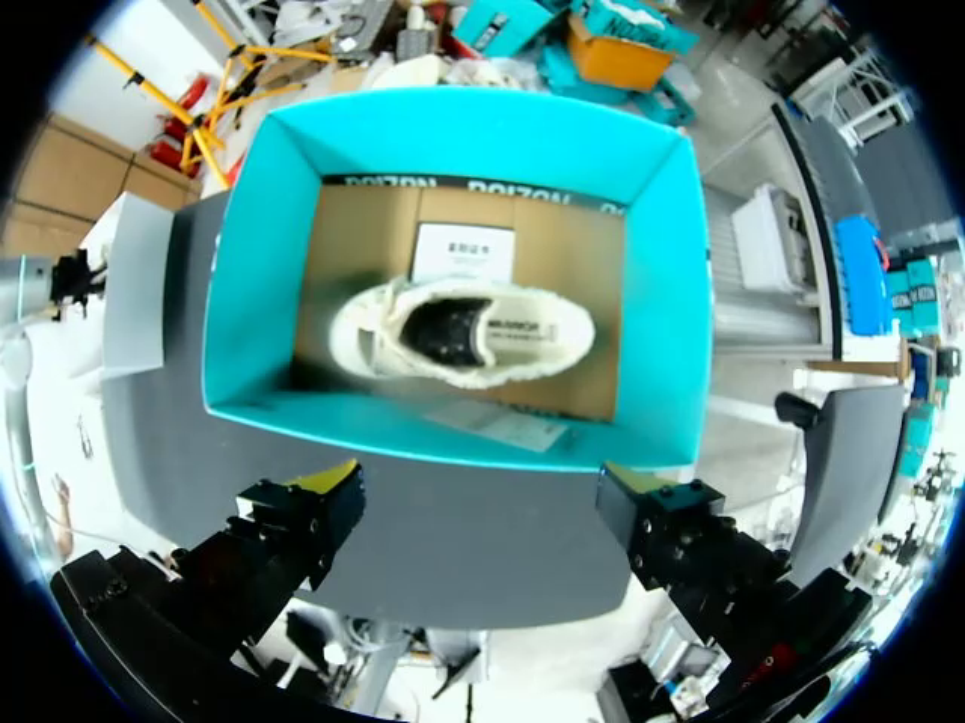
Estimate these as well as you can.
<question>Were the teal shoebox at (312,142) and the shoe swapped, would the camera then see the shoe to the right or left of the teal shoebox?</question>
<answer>left</answer>
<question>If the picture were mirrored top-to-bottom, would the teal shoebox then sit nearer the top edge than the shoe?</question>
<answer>no</answer>
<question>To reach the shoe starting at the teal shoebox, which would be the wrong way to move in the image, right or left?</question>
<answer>left</answer>
